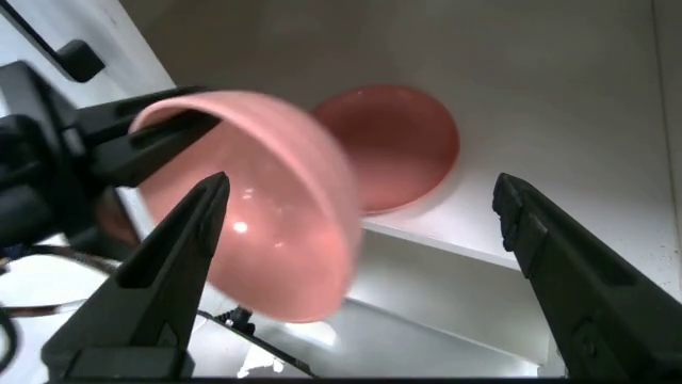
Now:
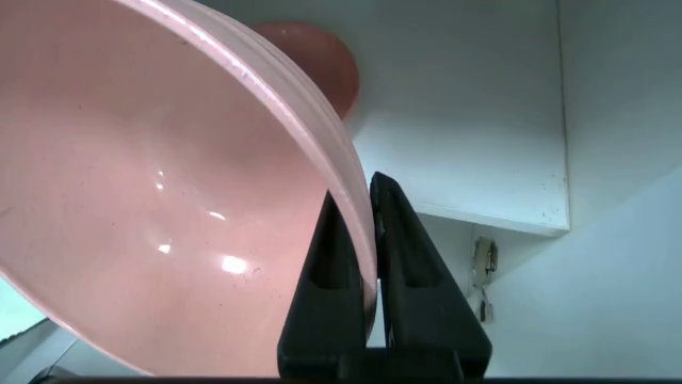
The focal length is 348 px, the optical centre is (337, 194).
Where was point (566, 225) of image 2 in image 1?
[681, 300]
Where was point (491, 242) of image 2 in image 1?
hidden
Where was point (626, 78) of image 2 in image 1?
out of view
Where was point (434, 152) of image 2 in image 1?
hidden
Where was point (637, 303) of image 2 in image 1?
out of view
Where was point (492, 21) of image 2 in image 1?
[590, 92]
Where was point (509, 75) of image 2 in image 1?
[610, 144]
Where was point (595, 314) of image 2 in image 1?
out of view
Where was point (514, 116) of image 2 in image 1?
[616, 185]
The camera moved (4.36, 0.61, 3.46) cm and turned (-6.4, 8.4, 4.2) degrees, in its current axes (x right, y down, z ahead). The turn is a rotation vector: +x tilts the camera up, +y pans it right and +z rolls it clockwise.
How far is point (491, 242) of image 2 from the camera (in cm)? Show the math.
In image 1: hidden, so can't triangulate
Depth by eye ~ 39.7 cm
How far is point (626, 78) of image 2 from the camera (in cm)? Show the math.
In image 1: out of view, so can't triangulate
Depth by eye ~ 20.1 cm
